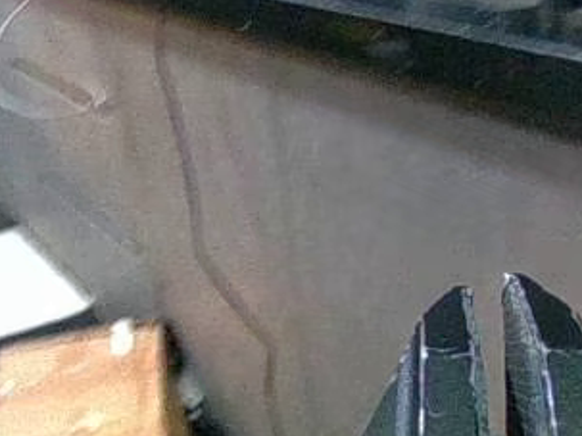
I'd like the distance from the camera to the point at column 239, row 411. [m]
1.234
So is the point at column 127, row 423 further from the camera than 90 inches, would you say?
no
